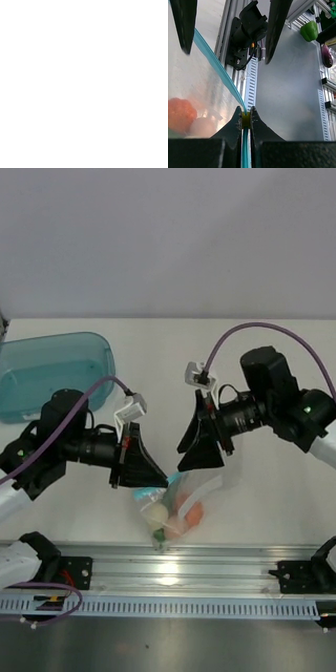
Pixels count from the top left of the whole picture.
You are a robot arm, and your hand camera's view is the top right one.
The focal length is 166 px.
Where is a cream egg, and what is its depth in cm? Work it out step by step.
Pixel: (202, 127)
Edges: (190, 127), (216, 127)
Size in the image = 216 − 190 = 26 px
True size ≈ 6.2 cm
Distance from the camera = focal length × true size / size in the image = 166 × 6.2 / 26 = 39.6 cm
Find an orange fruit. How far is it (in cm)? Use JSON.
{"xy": [177, 114], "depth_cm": 35.6}
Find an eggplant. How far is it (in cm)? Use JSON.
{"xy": [327, 57], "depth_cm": 84.7}
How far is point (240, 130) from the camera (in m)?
0.098
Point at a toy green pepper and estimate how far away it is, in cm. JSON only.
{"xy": [309, 29], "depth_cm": 78.6}
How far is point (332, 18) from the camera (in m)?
1.211
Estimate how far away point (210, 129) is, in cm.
39.1
